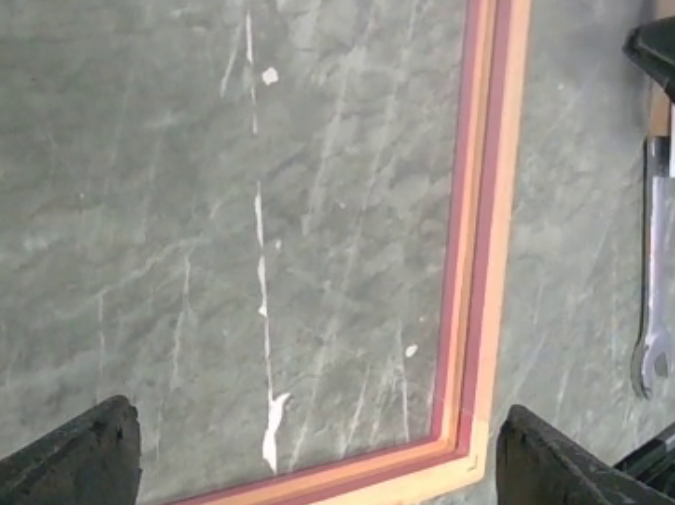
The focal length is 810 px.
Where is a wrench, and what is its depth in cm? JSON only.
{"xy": [651, 354], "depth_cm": 55.9}
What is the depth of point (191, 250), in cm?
27.7
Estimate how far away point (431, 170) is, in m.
0.364
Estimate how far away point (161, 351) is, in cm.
27.5
